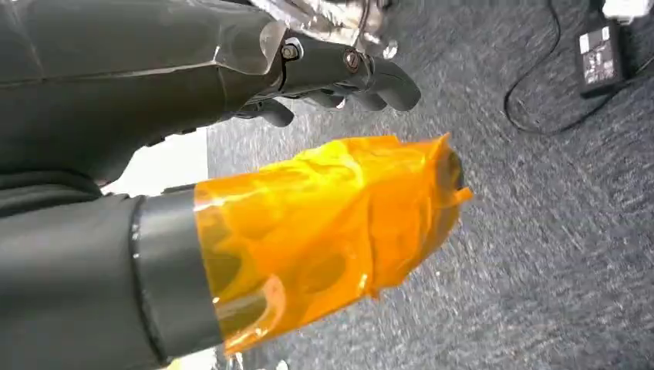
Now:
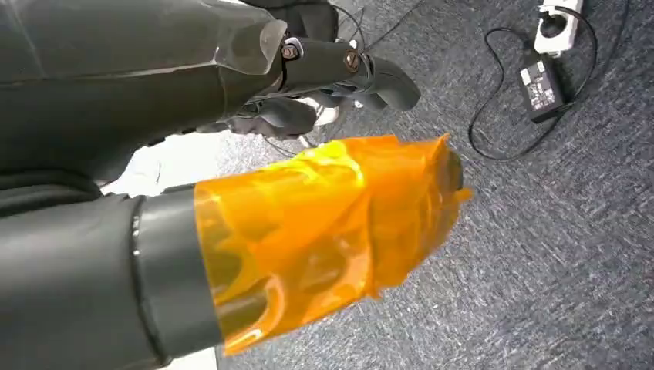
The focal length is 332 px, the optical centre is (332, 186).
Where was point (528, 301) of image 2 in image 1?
[535, 281]
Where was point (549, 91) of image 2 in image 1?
[609, 63]
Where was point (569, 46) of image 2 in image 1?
[645, 12]
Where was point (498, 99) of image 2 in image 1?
[545, 67]
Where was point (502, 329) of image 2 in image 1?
[502, 305]
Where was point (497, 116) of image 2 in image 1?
[540, 85]
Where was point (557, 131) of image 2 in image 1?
[607, 110]
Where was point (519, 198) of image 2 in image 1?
[547, 177]
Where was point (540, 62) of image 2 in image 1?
[605, 27]
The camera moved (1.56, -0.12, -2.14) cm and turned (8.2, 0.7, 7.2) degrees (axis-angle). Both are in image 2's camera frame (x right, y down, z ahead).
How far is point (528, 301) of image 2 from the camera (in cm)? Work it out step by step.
Same point in image 1: (535, 281)
Lens distortion: small
Corrected for the turn = (535, 281) rotated by (-8.2, -0.7, -7.2) degrees = (553, 306)
Shift in x = 553 − 528 = 25 px
Pixels from centre = 553 − 332 = 221 px
Depth = (focal length × move right − pixels from centre × move ahead) ÷ shift = (332 × 1.56 − 221 × (-2.14)) ÷ 25 = (517.92 − (-472.94)) ÷ 25 = 990.86 ÷ 25 = 39.6 cm
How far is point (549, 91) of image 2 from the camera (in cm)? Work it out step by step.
Same point in image 1: (609, 63)
Lens distortion: small
Corrected for the turn = (609, 63) rotated by (-8.2, -0.7, -7.2) degrees = (576, 84)
Shift in x = 576 − 549 = 27 px
Pixels from centre = 576 − 332 = 244 px
Depth = (focal length × move right − pixels from centre × move ahead) ÷ shift = (332 × 1.56 − 244 × (-2.14)) ÷ 27 = (517.92 − (-522.16)) ÷ 27 = 1040.08 ÷ 27 = 38.5 cm
